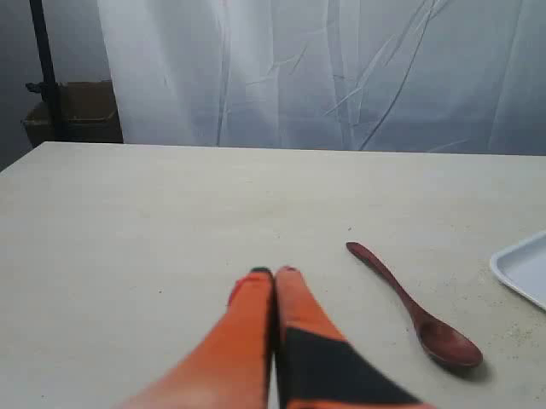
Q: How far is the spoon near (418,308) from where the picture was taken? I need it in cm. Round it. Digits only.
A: 37
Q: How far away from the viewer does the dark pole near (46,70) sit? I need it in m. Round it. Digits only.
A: 0.81
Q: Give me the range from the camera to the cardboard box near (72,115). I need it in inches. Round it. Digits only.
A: 38
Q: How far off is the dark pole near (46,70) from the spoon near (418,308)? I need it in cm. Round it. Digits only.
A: 79
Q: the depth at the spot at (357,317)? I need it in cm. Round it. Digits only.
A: 37
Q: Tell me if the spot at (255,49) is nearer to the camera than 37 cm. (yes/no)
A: No
